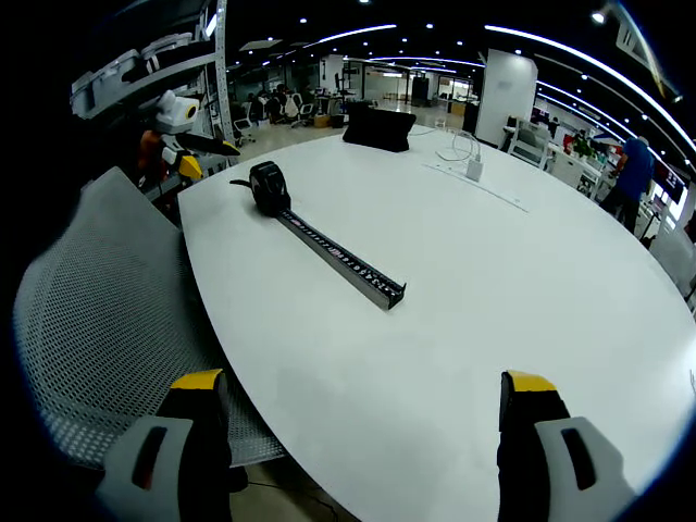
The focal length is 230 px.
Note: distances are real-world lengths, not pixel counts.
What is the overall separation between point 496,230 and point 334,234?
0.909 ft

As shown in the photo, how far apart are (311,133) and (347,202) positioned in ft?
13.998

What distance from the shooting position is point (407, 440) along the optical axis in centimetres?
14.4

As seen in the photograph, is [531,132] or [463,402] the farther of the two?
[531,132]

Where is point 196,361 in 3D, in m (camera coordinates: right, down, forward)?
(-0.174, 0.102, 0.192)

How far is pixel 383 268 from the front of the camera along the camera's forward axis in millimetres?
282

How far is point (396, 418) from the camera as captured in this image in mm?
159

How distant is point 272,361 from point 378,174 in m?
0.443

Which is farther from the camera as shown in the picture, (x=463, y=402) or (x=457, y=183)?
(x=457, y=183)

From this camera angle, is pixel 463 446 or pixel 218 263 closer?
pixel 463 446

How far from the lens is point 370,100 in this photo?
15.473 feet

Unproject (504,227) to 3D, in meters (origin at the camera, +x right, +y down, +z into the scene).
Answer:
(0.267, -0.072, 0.353)

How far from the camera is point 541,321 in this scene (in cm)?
21.5

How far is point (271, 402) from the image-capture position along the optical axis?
16.6cm

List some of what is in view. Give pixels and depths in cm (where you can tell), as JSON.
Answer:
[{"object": "grey mesh chair", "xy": [99, 326]}, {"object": "case", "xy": [269, 186], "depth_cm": 33.7}]

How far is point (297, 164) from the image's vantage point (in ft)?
1.834

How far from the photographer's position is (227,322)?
0.733 feet

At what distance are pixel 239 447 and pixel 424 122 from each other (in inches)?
231.08
